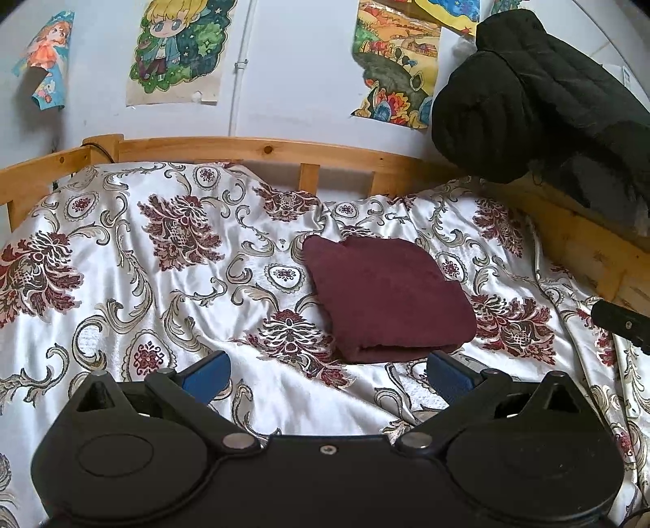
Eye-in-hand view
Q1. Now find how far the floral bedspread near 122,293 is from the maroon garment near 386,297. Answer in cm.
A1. 37.4 cm

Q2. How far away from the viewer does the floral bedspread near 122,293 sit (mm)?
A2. 315 mm

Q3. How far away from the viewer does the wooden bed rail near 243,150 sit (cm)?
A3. 65.9 cm

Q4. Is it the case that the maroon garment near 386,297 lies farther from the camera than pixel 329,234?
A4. no

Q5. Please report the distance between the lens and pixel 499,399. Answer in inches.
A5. 2.9 in

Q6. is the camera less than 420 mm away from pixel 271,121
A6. no

